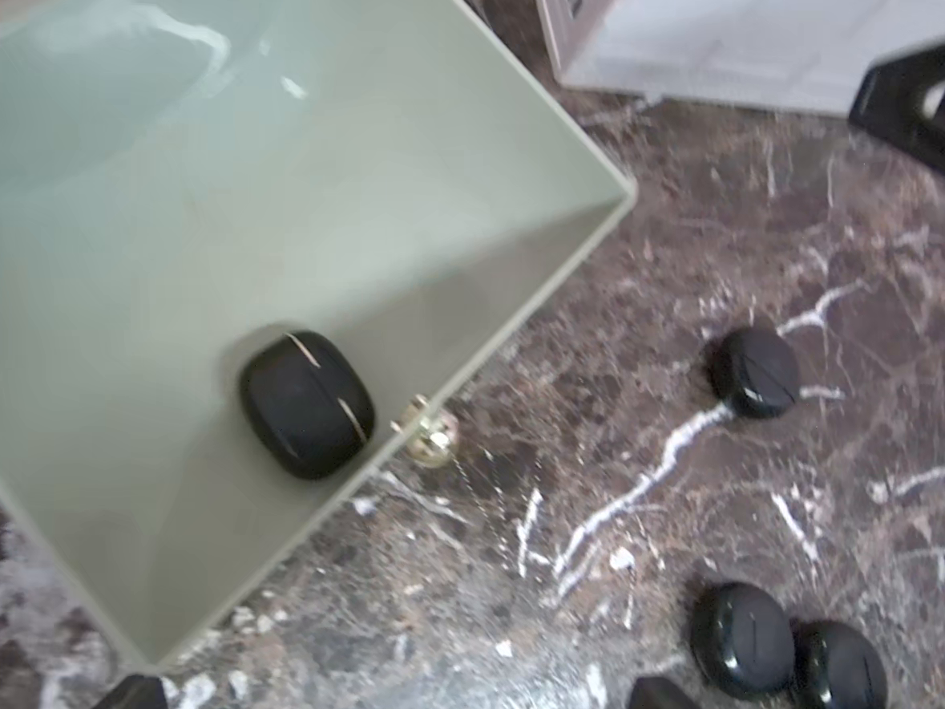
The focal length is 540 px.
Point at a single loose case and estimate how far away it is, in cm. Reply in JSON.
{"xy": [753, 373], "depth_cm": 28.6}
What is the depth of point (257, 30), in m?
0.23
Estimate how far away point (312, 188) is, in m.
0.24
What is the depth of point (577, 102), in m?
0.32
